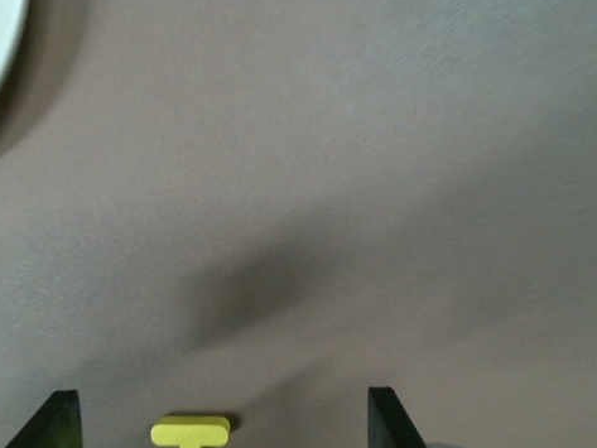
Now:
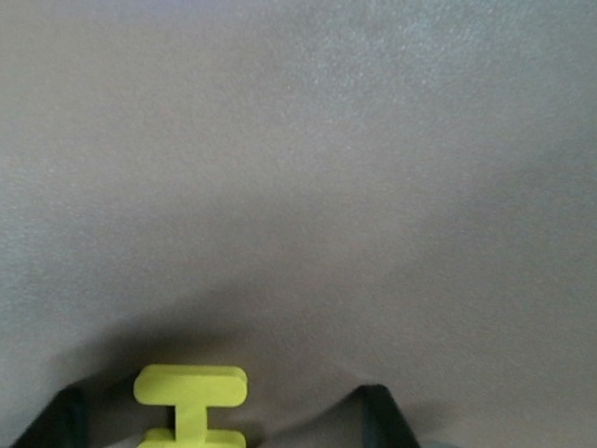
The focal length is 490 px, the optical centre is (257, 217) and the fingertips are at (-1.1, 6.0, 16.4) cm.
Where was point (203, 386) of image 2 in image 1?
[198, 432]
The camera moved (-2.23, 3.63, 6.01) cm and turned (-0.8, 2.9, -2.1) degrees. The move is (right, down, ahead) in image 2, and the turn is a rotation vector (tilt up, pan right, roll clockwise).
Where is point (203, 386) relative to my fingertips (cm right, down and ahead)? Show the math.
In image 1: (198, 432)
Lens distortion: small
Corrected for the turn = (198, 432) rotated by (0.8, -2.9, 2.1) degrees = (165, 423)
Disparity in x = 165 - 203 = -38 px
Pixels from centre = 165 - 257 = -92 px
Depth = (focal length * move right - pixels from centre * move ahead) / disparity = (490 * (-2.23) - (-92) * 6.01) / (-38) = (-1092.7 - (-552.92)) / (-38) = -539.78 / (-38) = 14.2 cm
Right of the camera = (x - centre x) * depth / focal length = (203 - 257) * 14.2 / 490 = -1.6 cm
Down from the camera = (y - centre y) * depth / focal length = (386 - 217) * 14.2 / 490 = 4.9 cm
From the fingertips = (right, down, depth) - fingertips = (-1.6, 4.9, 14.2) - (-1.1, 6.0, 16.4) = (-0.5, -1.1, -2.2) cm
If I closed now, would that point be between the fingertips? maybe
